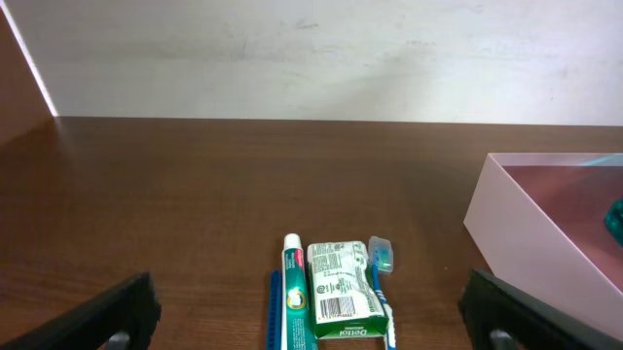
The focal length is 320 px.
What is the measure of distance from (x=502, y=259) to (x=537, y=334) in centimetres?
26.6

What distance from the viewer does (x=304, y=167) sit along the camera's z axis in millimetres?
475

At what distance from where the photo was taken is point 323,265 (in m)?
0.28

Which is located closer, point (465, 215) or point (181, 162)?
point (465, 215)

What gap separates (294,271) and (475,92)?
1.641 feet

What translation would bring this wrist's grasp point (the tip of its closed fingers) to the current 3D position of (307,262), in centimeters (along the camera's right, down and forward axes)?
(-0.4, 5.2, 21.5)

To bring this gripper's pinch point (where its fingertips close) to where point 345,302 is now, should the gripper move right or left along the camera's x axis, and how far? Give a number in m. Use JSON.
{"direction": "right", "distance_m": 0.026}

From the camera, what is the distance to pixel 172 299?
11.08 inches

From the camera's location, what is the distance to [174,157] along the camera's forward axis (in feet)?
1.64

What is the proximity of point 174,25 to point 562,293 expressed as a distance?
623 millimetres

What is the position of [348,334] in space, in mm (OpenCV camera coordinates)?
(27, 120, 237)

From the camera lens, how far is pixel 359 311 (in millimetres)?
237

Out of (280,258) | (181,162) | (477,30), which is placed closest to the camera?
(280,258)

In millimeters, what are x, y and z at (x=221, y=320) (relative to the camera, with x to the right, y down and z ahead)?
(-76, 122, 265)

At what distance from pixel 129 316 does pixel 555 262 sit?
26.5 centimetres

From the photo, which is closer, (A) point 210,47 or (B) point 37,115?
(A) point 210,47

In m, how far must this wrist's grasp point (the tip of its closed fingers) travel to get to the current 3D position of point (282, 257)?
0.21

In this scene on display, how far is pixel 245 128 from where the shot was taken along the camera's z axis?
589 mm

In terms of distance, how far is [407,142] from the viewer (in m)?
0.55

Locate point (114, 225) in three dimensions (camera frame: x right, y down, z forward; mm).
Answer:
(-230, 57, 365)

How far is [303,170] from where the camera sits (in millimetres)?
467

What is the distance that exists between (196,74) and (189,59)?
2.7cm

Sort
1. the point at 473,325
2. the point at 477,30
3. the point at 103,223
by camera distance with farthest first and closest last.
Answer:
the point at 477,30 → the point at 103,223 → the point at 473,325

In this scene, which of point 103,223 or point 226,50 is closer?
point 103,223

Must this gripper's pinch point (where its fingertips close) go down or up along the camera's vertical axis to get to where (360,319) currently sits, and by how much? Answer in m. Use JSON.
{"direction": "down", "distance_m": 0.073}

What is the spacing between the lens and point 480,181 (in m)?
0.33

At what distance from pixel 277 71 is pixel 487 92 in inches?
15.32
